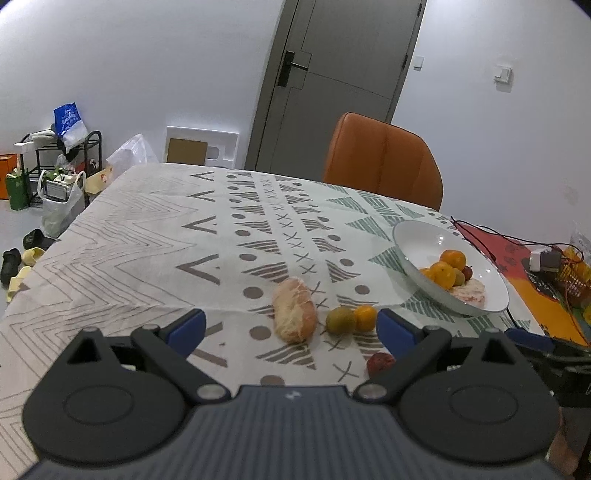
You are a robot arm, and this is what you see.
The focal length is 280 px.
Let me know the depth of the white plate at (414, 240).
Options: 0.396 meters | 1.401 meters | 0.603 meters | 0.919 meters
0.396 meters
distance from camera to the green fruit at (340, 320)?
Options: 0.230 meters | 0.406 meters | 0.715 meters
0.230 meters
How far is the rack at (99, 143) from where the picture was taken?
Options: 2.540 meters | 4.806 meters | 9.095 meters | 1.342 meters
1.342 meters
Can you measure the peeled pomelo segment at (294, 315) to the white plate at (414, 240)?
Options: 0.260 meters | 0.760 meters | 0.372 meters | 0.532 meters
0.260 meters
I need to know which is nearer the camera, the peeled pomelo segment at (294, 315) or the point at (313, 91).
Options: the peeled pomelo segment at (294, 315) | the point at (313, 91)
the peeled pomelo segment at (294, 315)
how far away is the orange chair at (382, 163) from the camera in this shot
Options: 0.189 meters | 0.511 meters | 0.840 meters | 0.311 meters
0.840 meters
